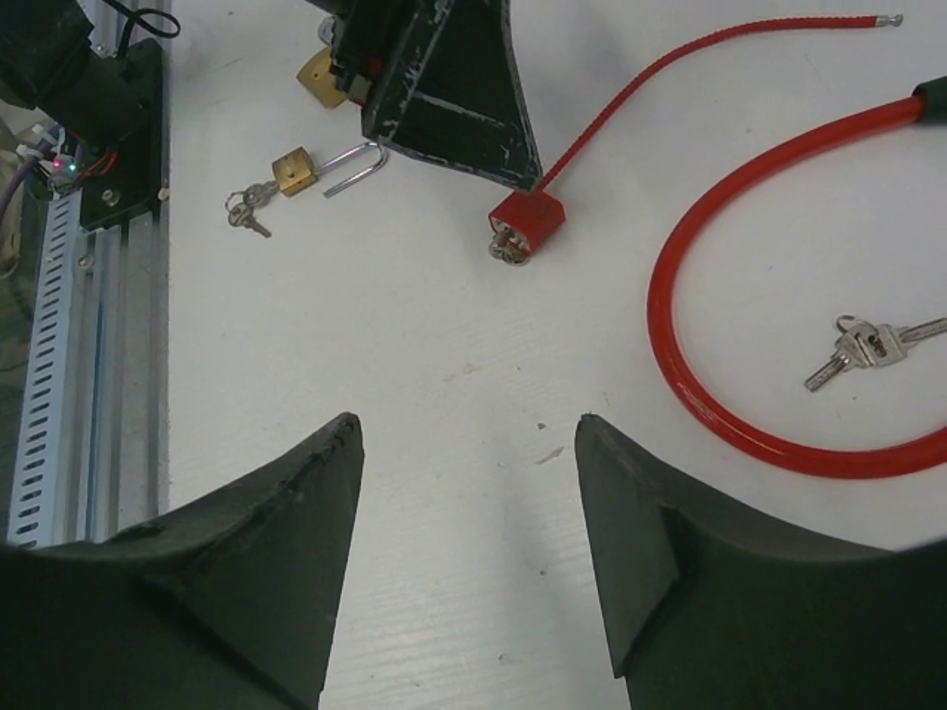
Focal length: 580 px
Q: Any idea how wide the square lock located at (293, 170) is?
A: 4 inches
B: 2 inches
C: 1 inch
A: C
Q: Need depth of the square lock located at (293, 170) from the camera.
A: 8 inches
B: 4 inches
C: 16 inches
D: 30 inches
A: C
